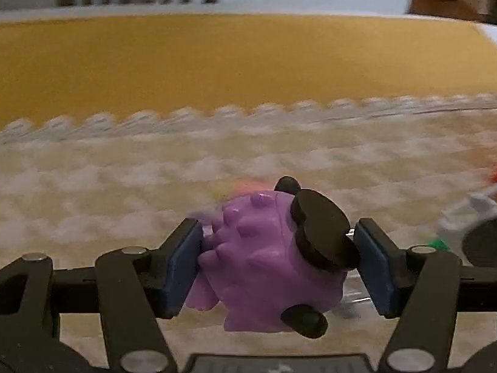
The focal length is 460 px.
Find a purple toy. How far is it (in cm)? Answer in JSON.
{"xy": [277, 256], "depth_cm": 13.0}
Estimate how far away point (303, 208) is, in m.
0.140
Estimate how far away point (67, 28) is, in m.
0.442
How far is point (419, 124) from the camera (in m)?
0.416
